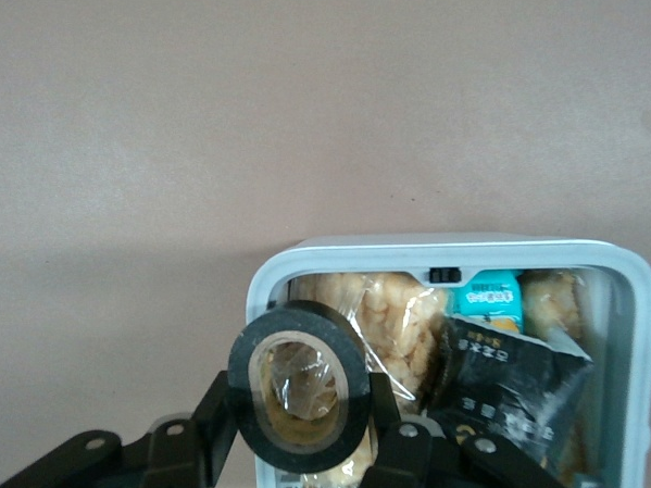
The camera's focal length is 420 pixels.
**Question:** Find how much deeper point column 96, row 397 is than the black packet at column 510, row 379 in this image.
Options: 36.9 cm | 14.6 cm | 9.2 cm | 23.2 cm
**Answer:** 14.6 cm

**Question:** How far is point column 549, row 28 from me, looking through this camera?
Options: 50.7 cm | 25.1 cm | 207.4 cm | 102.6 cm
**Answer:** 25.1 cm

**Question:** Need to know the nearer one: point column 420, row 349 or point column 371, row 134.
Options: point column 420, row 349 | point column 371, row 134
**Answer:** point column 420, row 349

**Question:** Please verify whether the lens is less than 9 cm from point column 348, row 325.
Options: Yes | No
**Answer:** No

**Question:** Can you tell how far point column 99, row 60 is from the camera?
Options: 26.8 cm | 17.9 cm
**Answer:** 26.8 cm

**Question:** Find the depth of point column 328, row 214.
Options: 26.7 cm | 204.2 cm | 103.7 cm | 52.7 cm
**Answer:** 26.7 cm

